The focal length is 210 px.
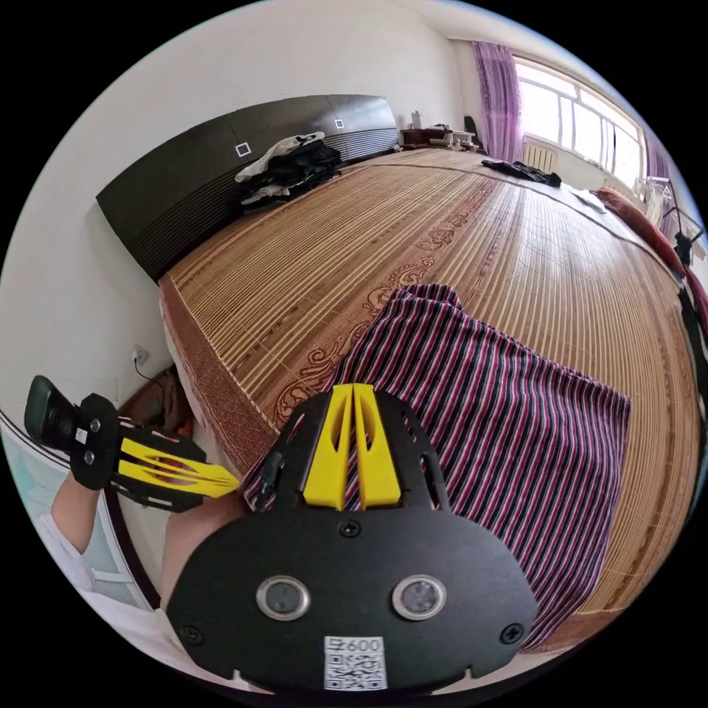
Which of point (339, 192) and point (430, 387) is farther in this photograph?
point (339, 192)

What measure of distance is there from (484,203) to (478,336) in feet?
2.208

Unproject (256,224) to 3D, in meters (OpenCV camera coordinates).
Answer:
(-0.481, -0.673, 0.833)

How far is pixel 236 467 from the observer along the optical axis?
0.904ft

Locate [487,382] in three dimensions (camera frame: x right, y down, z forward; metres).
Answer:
(0.179, 0.027, 0.248)

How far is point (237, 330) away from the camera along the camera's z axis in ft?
1.430

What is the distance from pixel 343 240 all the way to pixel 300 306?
0.274 meters

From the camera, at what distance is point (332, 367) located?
1.103 ft

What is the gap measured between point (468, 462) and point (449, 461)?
0.080ft

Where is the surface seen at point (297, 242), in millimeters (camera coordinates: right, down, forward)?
(-184, -389, 604)

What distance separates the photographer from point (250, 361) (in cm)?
38.0

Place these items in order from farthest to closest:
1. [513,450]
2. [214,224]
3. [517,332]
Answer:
[214,224] → [517,332] → [513,450]

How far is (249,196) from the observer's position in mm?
1041

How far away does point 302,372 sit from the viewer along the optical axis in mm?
343

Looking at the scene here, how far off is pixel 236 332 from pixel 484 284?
1.801 ft

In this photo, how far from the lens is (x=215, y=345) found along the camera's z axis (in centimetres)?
42.9

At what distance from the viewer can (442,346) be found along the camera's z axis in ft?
0.949

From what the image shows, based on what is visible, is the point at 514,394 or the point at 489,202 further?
the point at 489,202

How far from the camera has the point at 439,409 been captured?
0.244 meters

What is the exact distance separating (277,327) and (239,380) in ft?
0.429

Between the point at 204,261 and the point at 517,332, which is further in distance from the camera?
the point at 204,261

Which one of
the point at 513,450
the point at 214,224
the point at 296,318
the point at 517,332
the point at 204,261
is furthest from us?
the point at 214,224

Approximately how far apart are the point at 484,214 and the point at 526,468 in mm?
729
